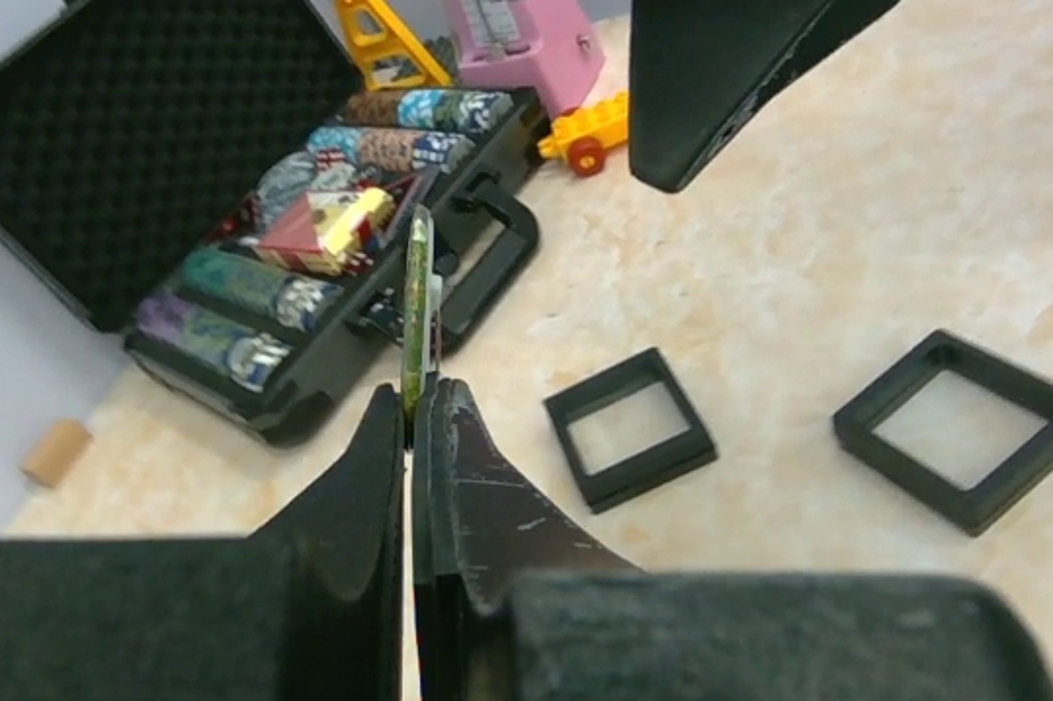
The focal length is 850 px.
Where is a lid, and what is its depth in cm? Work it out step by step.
Pixel: (104, 145)
Edges: (63, 15), (244, 196)
Apparent size = sqrt((244 - 63)**2 + (196 - 15)**2) = 256 px
True size ~ 19.6 cm
Depth = focal length * true size / apparent size = 850 * 19.6 / 256 = 65.1 cm
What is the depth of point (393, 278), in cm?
57.2
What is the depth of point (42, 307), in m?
0.687
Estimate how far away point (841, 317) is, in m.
0.436
